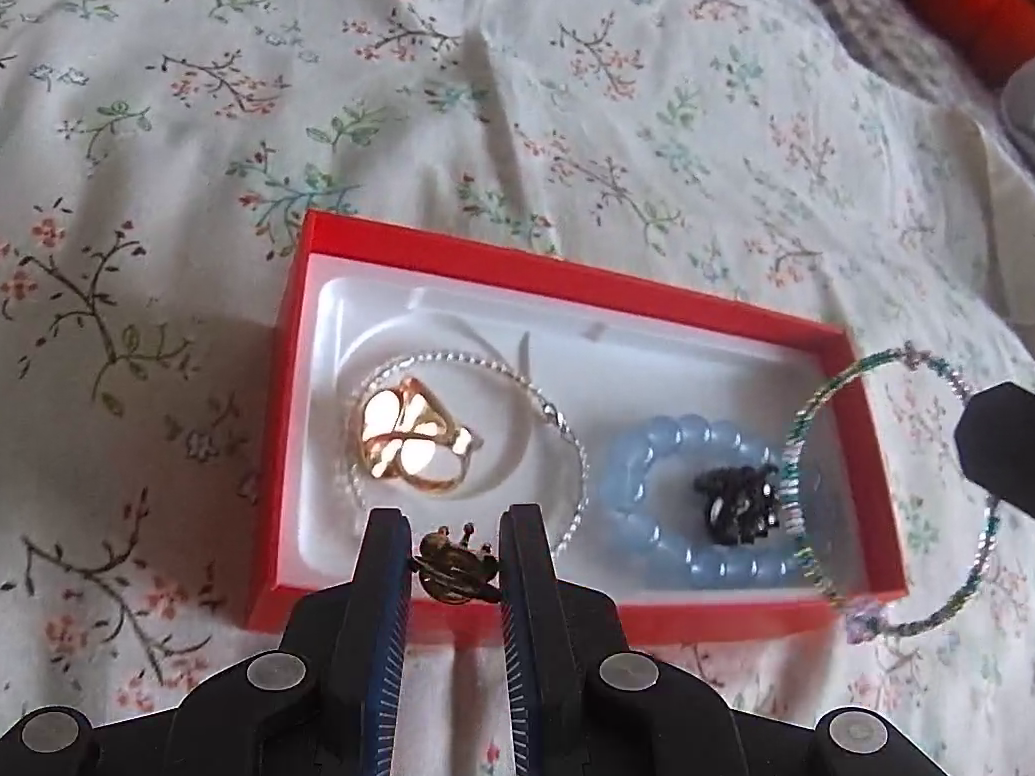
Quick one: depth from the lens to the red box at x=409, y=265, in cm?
approximately 19.4 centimeters

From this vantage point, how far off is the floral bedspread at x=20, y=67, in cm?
approximately 22.7 centimeters

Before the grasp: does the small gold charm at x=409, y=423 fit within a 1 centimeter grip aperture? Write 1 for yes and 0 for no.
0

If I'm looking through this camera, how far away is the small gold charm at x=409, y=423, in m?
approximately 0.176 meters

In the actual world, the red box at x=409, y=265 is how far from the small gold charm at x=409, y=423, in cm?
approximately 4.4 centimeters

